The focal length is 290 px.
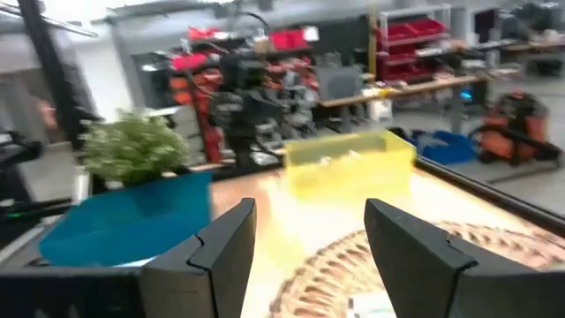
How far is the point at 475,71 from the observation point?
2811 millimetres

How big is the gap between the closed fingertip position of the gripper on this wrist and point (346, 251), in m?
0.297

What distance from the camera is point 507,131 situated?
2.306 meters

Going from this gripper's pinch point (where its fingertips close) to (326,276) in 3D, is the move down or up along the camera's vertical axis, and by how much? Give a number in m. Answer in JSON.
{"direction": "down", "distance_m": 0.121}

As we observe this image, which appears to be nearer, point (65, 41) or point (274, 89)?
point (274, 89)

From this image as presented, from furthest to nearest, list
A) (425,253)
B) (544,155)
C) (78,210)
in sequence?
(544,155) > (78,210) > (425,253)

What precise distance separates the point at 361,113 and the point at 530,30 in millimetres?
3103

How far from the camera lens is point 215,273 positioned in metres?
0.061

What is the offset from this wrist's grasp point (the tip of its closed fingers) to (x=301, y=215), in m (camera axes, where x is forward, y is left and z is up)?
(0.391, -0.020, -0.078)

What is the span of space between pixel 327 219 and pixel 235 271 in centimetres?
41.2

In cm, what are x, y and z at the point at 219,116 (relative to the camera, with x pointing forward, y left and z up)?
(55.1, 12.5, 8.5)

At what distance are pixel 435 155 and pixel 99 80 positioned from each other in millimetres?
4927

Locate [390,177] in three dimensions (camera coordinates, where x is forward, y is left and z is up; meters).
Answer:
(0.554, -0.208, -0.033)

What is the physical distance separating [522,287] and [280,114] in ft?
1.627

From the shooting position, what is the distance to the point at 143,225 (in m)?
0.423

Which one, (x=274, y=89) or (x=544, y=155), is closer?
(x=274, y=89)

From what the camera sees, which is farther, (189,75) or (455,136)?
(455,136)

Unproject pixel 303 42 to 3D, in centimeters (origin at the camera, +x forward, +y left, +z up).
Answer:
(223.8, -15.3, 92.1)

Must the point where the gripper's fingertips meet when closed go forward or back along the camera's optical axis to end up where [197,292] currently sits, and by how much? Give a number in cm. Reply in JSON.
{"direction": "back", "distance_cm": 5.8}

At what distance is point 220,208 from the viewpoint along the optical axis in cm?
57.6

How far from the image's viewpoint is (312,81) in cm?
232.8

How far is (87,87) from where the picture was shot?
4.543 meters

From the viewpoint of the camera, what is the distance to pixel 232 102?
555 mm

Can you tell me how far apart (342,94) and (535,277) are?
7.937ft

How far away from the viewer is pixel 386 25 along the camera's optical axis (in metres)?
4.293

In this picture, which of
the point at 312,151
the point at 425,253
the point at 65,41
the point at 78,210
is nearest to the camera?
the point at 425,253

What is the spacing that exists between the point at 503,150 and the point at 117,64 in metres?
5.199
